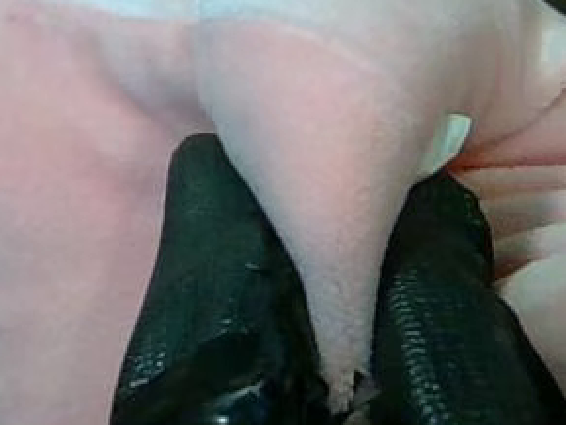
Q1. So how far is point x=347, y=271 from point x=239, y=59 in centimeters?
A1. 2.6 cm

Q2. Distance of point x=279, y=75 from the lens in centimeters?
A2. 7.3 cm

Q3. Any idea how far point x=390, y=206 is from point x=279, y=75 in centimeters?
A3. 1.6 cm

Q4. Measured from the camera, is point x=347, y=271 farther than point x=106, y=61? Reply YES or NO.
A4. NO

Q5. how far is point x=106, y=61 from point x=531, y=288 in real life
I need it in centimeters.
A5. 6.8 cm

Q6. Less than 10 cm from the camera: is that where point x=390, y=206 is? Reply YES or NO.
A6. YES

